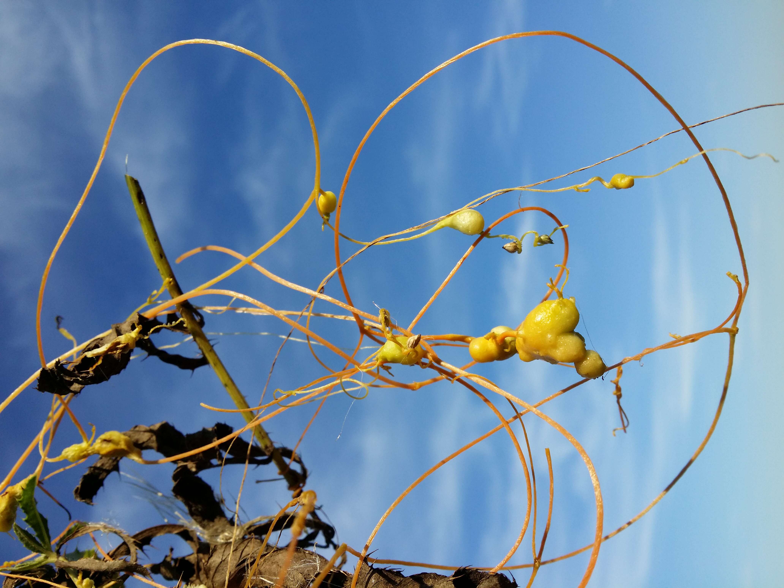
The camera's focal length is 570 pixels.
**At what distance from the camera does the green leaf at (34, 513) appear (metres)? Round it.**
approximately 0.06 metres

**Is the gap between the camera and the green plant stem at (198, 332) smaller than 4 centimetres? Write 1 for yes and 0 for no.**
0

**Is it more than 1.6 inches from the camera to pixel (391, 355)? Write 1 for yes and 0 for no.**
1

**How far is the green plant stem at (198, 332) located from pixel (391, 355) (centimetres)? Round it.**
approximately 3 centimetres

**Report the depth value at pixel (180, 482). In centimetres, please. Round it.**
approximately 7 centimetres

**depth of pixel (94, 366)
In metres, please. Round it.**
approximately 0.06 metres

